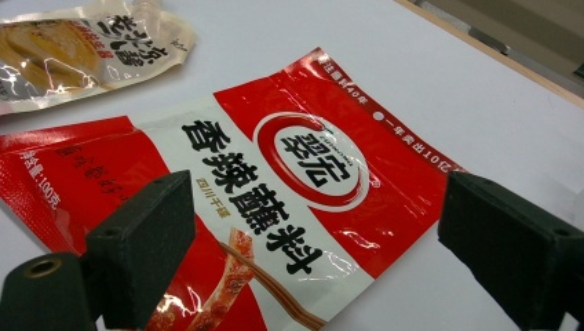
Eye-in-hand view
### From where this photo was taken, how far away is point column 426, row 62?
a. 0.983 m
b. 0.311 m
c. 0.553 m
b. 0.311 m

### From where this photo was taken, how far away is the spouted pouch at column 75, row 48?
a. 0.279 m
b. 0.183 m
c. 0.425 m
b. 0.183 m

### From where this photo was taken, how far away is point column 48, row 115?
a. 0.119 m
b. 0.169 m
b. 0.169 m

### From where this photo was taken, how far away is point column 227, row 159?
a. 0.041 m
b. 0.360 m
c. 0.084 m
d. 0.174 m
d. 0.174 m

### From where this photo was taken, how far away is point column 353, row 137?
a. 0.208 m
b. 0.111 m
a. 0.208 m

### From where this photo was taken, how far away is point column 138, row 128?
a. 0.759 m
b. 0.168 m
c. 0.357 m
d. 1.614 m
b. 0.168 m

